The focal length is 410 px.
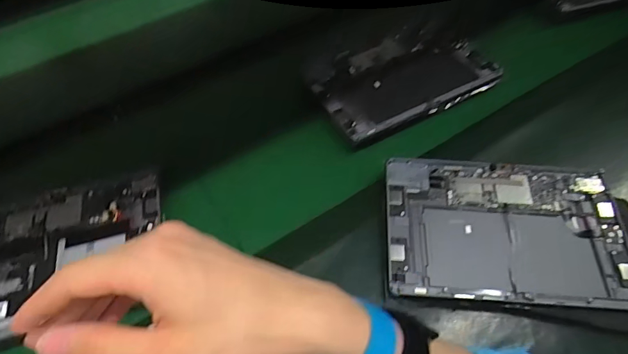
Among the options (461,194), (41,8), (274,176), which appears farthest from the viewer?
(41,8)

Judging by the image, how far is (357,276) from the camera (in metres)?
0.435

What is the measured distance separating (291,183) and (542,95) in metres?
0.405

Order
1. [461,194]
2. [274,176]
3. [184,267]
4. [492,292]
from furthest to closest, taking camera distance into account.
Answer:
[274,176] → [461,194] → [492,292] → [184,267]

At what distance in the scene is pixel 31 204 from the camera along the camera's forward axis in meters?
0.491

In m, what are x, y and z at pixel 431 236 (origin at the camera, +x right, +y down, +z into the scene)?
(0.128, 0.065, 0.450)

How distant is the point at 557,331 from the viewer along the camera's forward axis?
15.96 inches

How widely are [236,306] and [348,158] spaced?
1.130 ft

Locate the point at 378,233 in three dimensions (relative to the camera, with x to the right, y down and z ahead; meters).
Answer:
(0.071, 0.062, 0.454)

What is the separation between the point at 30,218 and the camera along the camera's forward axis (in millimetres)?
479

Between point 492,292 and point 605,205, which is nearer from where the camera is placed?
point 492,292

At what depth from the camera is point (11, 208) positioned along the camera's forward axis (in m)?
0.486

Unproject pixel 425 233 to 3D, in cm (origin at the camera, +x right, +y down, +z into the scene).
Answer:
(12.2, 6.2, 45.2)

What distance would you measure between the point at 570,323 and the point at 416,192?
19.8 centimetres

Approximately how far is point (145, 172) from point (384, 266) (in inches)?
12.22

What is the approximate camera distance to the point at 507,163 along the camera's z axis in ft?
1.666

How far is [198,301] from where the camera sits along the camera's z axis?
204mm

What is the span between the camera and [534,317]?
427 mm

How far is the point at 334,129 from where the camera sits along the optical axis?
0.550 meters

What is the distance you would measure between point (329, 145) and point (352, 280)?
19.0cm

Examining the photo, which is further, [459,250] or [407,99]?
[407,99]

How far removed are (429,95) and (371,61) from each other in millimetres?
105

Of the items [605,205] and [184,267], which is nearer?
[184,267]
